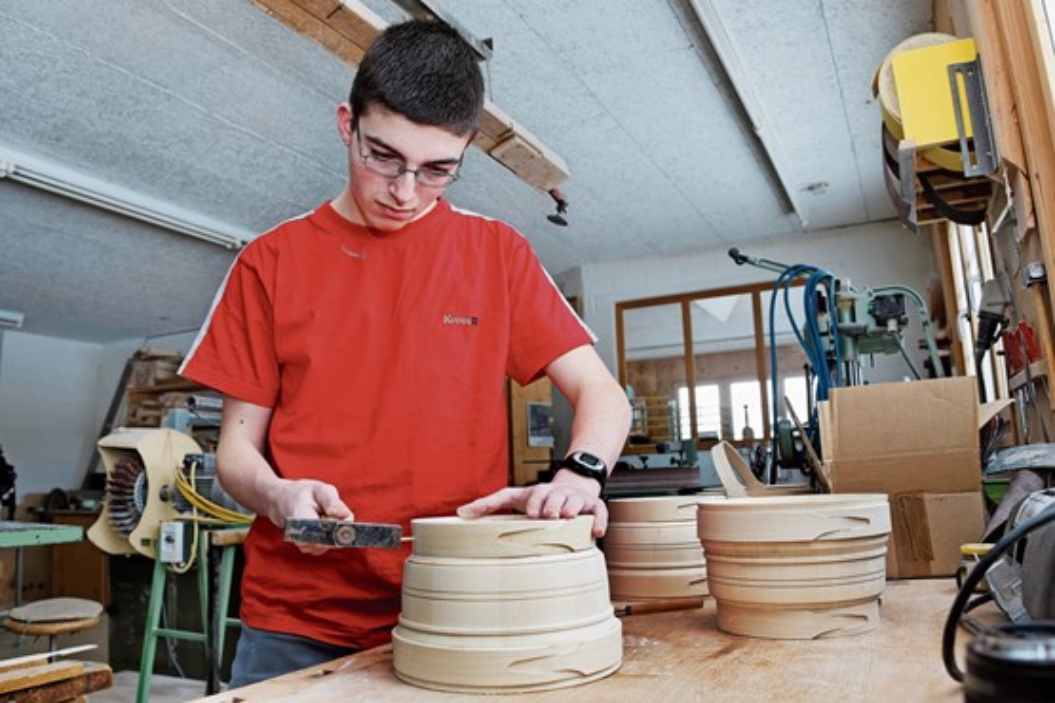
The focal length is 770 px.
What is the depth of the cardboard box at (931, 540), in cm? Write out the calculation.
Edges: (891, 528), (985, 528)
Actual size ≈ 17.5 cm
Size in pixels = 985 - 891 = 94 px
Depth = focal length · actual size / size in pixels = 770 · 17.5 / 94 = 143.4 cm
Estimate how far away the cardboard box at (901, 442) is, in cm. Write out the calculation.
Edges: (822, 435), (979, 435)
Actual size ≈ 31.4 cm
Size in pixels = 979 - 822 = 157 px
Depth = focal length · actual size / size in pixels = 770 · 31.4 / 157 = 154.0 cm
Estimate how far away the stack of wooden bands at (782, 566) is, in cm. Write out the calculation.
Edges: (697, 535), (890, 535)
Actual size ≈ 23.7 cm
Size in pixels = 890 - 697 = 193 px
Depth = focal length · actual size / size in pixels = 770 · 23.7 / 193 = 94.6 cm
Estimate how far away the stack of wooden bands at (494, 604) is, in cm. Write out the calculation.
Edges: (391, 633), (622, 631)
Actual size ≈ 24.3 cm
Size in pixels = √((622 - 391)² + (633 - 631)²) = 231 px
Depth = focal length · actual size / size in pixels = 770 · 24.3 / 231 = 81.0 cm
